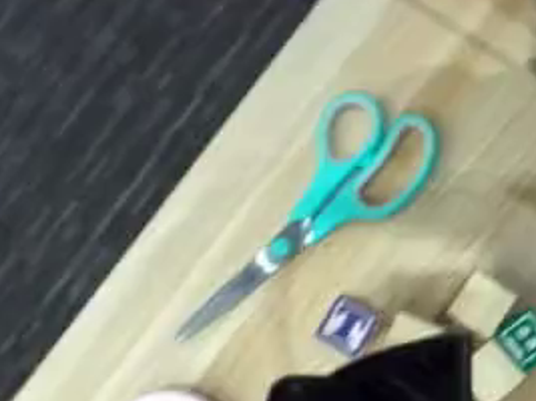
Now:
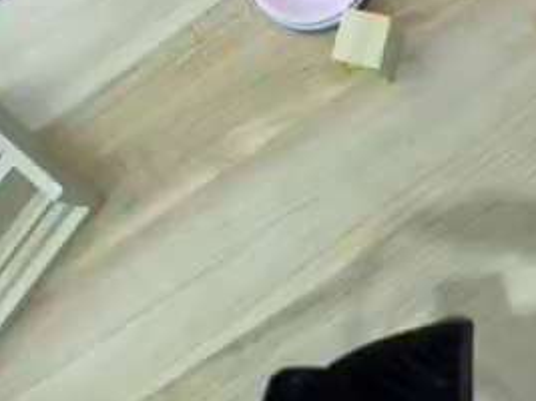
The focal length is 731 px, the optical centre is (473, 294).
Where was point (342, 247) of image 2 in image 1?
out of view
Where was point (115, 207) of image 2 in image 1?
out of view
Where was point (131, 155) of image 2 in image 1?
out of view
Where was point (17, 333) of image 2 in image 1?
out of view
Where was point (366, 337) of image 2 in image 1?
out of view
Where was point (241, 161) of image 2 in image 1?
out of view
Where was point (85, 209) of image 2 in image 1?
out of view
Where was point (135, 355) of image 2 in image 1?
out of view
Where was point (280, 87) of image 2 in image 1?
out of view
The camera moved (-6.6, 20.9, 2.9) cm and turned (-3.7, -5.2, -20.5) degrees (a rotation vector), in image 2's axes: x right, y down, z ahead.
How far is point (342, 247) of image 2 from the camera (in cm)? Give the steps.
Match in image 1: out of view, so can't triangulate
Depth ≈ 44.9 cm
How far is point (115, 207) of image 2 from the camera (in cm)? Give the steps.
Match in image 1: out of view, so can't triangulate
Depth ≈ 46.8 cm
